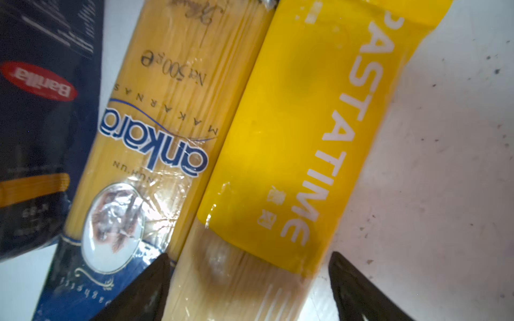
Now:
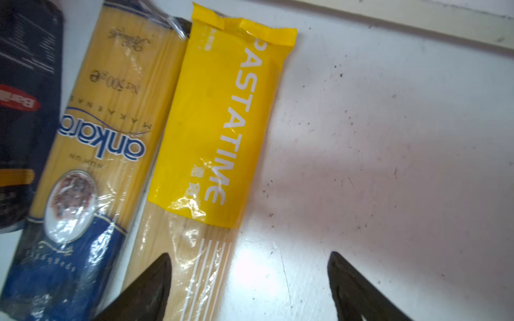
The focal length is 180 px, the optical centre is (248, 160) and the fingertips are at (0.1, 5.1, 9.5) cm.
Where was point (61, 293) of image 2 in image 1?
out of view
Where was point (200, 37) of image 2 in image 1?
[298, 2]
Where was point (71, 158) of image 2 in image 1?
[115, 167]
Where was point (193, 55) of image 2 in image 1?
[285, 30]
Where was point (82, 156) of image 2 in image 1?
[129, 165]
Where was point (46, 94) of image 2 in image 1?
[84, 80]
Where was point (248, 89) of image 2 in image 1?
[367, 87]
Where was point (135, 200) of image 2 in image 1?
[190, 227]
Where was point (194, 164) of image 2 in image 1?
[272, 186]
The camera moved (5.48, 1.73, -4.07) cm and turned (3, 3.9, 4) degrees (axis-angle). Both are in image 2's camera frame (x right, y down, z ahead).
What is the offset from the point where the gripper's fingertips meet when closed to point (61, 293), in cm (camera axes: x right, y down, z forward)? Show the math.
Same point in image 1: out of view, so can't triangulate
Estimated depth ≈ 14.3 cm
Right of the camera ≈ -14.9 cm
Down from the camera ≈ 10.0 cm
From the fingertips = (right, down, depth) - fingertips = (-14.9, 10.0, 14.3) - (0.1, 5.1, 9.5) = (-15.0, 4.9, 4.8) cm
If I closed now, would that point be between the fingertips? no
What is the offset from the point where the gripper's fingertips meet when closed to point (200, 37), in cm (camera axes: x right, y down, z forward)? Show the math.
Same point in image 1: (298, 2)
Lens distortion: small
Without the rotation = (298, 2) rotated by (-3, -3.9, -4) degrees = (273, 18)
Parallax in x = 273 - 200 = 73 px
Pixels from centre = 273 - 248 = 25 px
Depth = (focal length · move right - pixels from centre · move ahead) / parallax = (180 · 5.48 - 25 · (-4.07)) / 73 = (986.4 - (-101.75)) / 73 = 1088.15 / 73 = 14.9 cm
Right of the camera ≈ -4.0 cm
Down from the camera ≈ -9.5 cm
From the fingertips = (right, down, depth) - fingertips = (-4.0, -9.5, 14.9) - (0.1, 5.1, 9.5) = (-4.1, -14.6, 5.4) cm
If I closed now, would that point be between the fingertips? no
